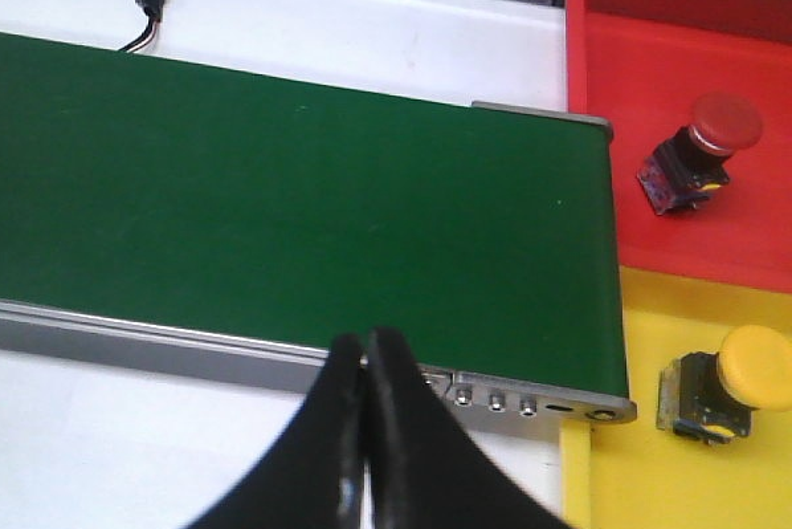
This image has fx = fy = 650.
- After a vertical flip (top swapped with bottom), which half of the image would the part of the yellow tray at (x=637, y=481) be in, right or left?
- right
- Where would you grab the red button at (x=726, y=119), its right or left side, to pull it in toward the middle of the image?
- left
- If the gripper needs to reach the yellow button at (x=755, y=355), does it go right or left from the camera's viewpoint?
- right
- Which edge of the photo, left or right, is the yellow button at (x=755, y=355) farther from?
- left
